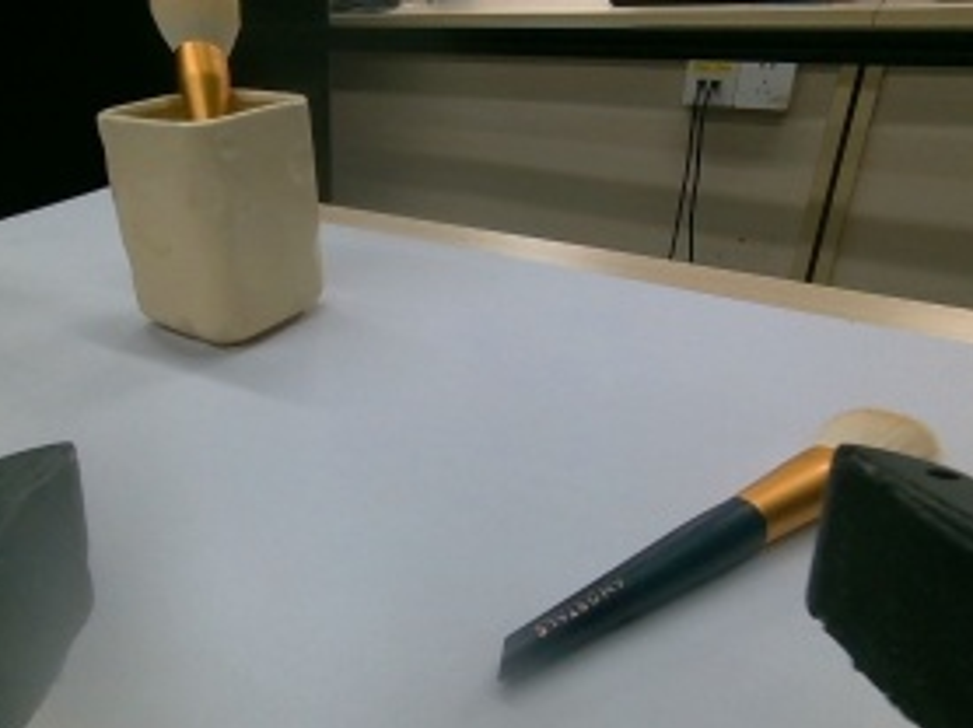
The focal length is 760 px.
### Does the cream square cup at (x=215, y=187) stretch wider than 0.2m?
no

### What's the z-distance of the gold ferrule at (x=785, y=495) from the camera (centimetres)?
roughly 23.7cm

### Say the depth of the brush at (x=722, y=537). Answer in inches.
roughly 8.8in

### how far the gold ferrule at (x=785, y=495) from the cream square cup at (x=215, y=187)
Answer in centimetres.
roughly 25.6cm

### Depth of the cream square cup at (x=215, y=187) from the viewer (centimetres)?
roughly 33.6cm

